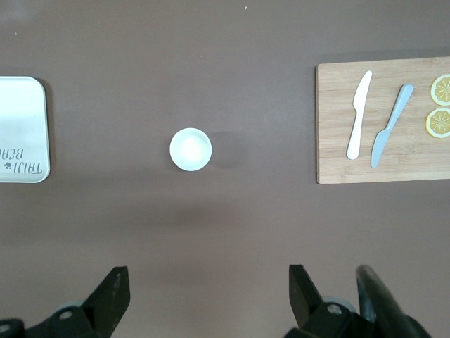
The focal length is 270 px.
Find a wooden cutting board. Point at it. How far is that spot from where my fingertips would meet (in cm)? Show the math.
Where the fingertips would meet: pixel (208, 269), depth ~ 16.4 cm
Wooden cutting board: pixel (415, 155), depth ~ 54.8 cm
Ahead = object depth - fingertip depth = 54.8 - 16.4 = 38.4 cm
Right of the fingertips ~ 39.4 cm
Down from the fingertips ~ -9.0 cm
Distance = sqrt(ahead**2 + right**2 + down**2) = sqrt(38.4**2 + 39.4**2 + (-9.0)**2) = 55.7 cm
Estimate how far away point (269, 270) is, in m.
0.595
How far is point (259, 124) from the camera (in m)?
0.560
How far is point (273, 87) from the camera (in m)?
0.550
